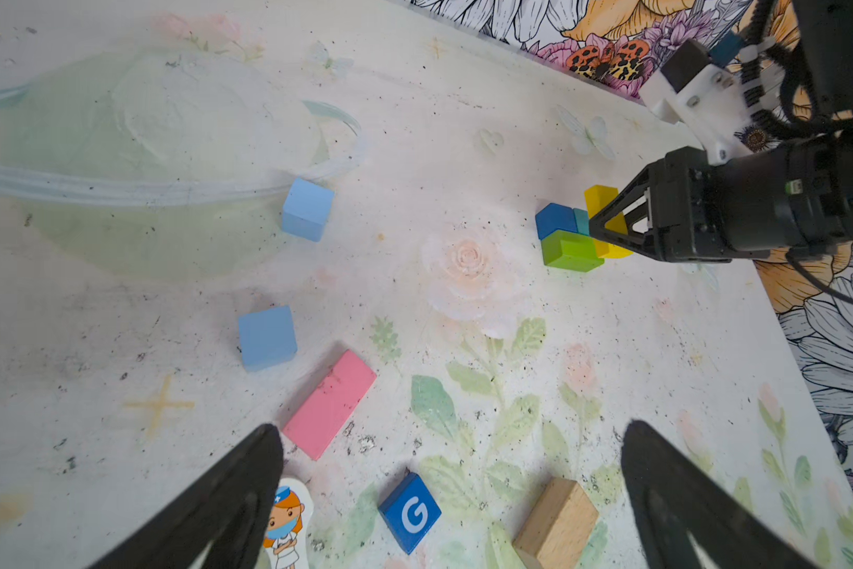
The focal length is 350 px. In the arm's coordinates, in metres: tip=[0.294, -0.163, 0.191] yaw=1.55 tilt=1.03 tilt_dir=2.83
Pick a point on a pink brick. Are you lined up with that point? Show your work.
Pink brick: pixel (329, 404)
Where the gripper would land if lowered vertically: (336, 449)
Error right in the image ≈ -0.011 m
Error up in the image ≈ 0.025 m
Image right, in the arm's axes = (cos(yaw), sin(yaw)) = (cos(1.55), sin(1.55)) = (0.021, 1.000)
Image up, in the arm's axes = (-sin(yaw), cos(yaw)) = (-1.000, 0.021)
Move = error right * image right + error up * image up = -0.011 * (0.021, 1.000) + 0.025 * (-1.000, 0.021) = (-0.025, -0.010) m
New position = tip + move = (0.294, -0.163) + (-0.025, -0.010) = (0.269, -0.173) m
Length of the move = sqrt((-0.025)^2 + (-0.010)^2) = 0.027 m
Lined up (within 0.02 m)? 0.027 >= 0.02, so no
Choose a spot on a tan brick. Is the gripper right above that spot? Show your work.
Tan brick: pixel (557, 522)
Where the gripper would land if lowered vertically: (336, 449)
Error right in the image ≈ 0.158 m
Error up in the image ≈ -0.045 m
Image right, in the arm's axes = (cos(yaw), sin(yaw)) = (cos(1.55), sin(1.55)) = (0.021, 1.000)
Image up, in the arm's axes = (-sin(yaw), cos(yaw)) = (-1.000, 0.021)
Move = error right * image right + error up * image up = 0.158 * (0.021, 1.000) + (-0.045) * (-1.000, 0.021) = (0.048, 0.157) m
New position = tip + move = (0.294, -0.163) + (0.048, 0.157) = (0.342, -0.006) m
Length of the move = sqrt(0.048^2 + 0.157^2) = 0.164 m
Lined up (within 0.02 m)? 0.164 >= 0.02, so no
